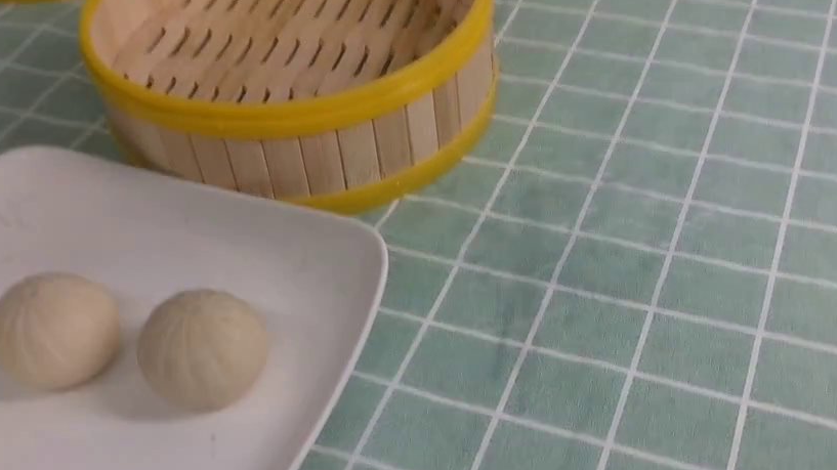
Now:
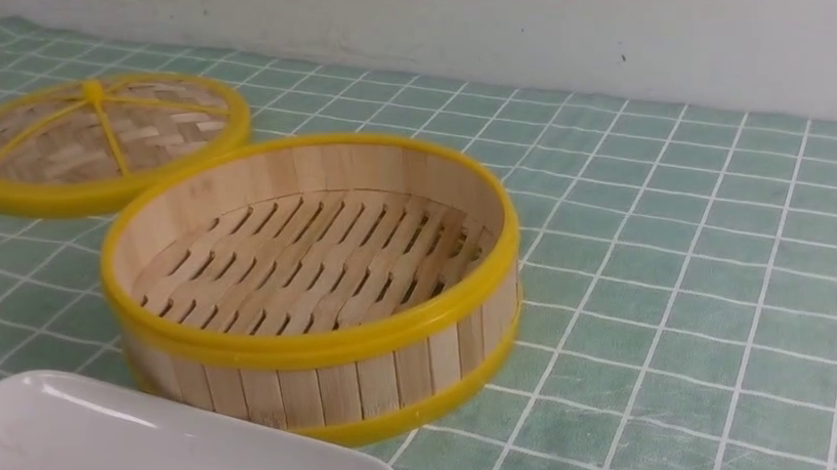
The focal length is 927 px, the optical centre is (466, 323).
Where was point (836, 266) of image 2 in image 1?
[807, 34]
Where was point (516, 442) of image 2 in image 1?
[493, 209]
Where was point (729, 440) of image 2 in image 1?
[692, 202]
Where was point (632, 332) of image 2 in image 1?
[605, 103]
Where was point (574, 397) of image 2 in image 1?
[547, 167]
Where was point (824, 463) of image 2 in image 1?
[779, 219]
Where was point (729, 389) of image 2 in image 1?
[695, 155]
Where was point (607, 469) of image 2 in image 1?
[576, 231]
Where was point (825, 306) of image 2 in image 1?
[793, 73]
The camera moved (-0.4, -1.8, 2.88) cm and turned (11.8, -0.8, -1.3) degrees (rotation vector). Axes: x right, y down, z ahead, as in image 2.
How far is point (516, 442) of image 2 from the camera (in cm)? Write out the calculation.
In image 1: (493, 209)
Lens distortion: small
Corrected for the turn = (493, 209) rotated by (-11.8, 0.8, 1.3) degrees = (506, 401)
Shift in y = 401 - 442 = -41 px
Pixels from centre = 401 - 323 = 78 px
Depth = (focal length · move down - pixels from centre · move ahead) / shift = (927 · (-1.8) - 78 · 2.88) / (-41) = (-1668.6 - 224.64) / (-41) = -1893.24 / (-41) = 46.2 cm
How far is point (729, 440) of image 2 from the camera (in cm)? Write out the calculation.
In image 1: (692, 202)
Lens distortion: small
Corrected for the turn = (692, 202) rotated by (-11.8, 0.8, 1.3) degrees = (705, 399)
Shift in y = 399 - 440 = -41 px
Pixels from centre = 399 - 323 = 76 px
Depth = (focal length · move down - pixels from centre · move ahead) / shift = (927 · (-1.8) - 76 · 2.88) / (-41) = (-1668.6 - 218.88) / (-41) = -1887.48 / (-41) = 46.0 cm
